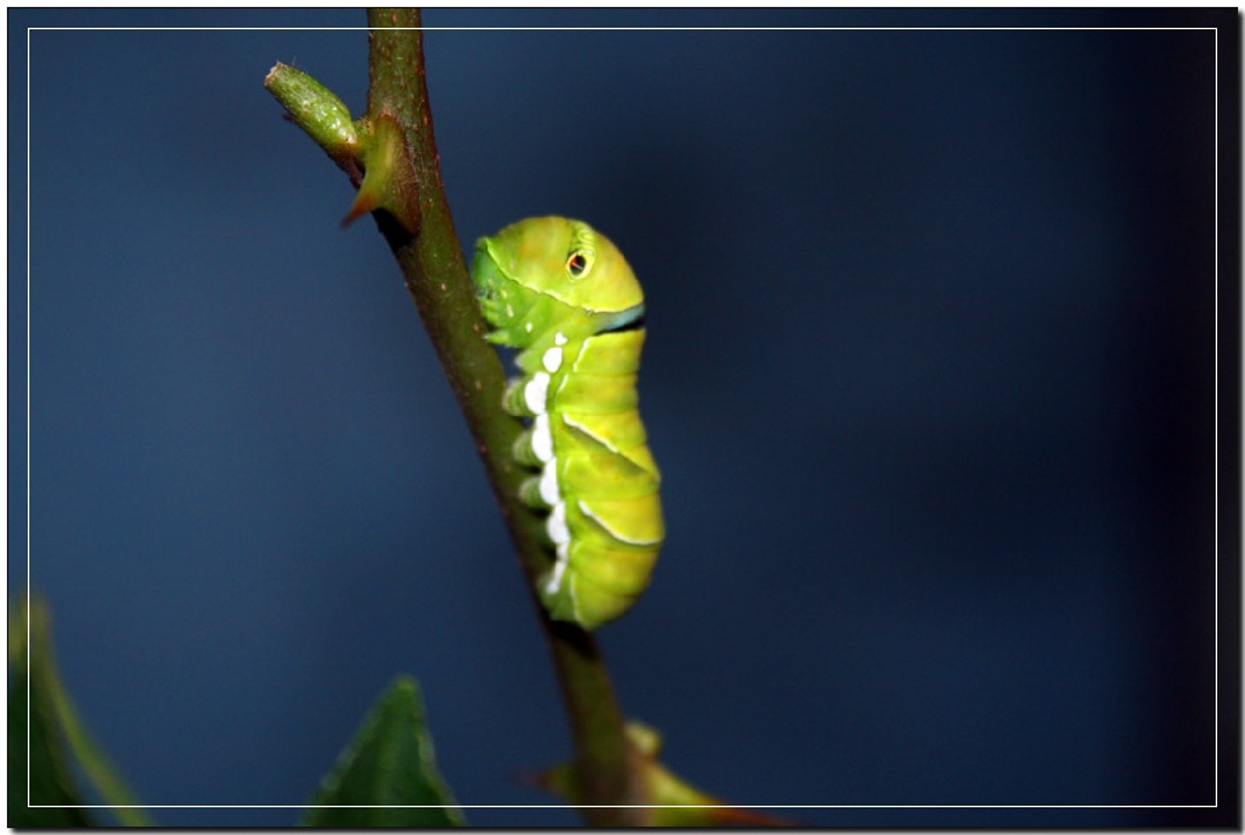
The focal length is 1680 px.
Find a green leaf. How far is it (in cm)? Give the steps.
Location: (42, 739)
Opposite edges: (20, 608), (48, 825)
Size in the image = sqrt((48 - 20)^2 + (825 - 608)^2) = 219 px
Physical size ≈ 2.0 cm
Distance from the camera = focal length * physical size / size in the image = 1680 * 2.0 / 219 = 15.3 cm
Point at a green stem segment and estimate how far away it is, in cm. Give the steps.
Location: (467, 359)
Opposite edges: (372, 9), (628, 821)
Size in the image = sqrt((628 - 372)^2 + (821 - 9)^2) = 851 px
Physical size ≈ 7.0 cm
Distance from the camera = focal length * physical size / size in the image = 1680 * 7.0 / 851 = 13.8 cm
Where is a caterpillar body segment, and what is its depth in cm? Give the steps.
Location: (578, 409)
Opposite edges: (545, 217), (612, 618)
Size in the image = sqrt((612 - 545)^2 + (618 - 217)^2) = 407 px
Physical size ≈ 4.4 cm
Distance from the camera = focal length * physical size / size in the image = 1680 * 4.4 / 407 = 18.2 cm
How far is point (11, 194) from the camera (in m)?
0.20
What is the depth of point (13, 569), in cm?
19.9
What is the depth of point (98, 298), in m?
0.26
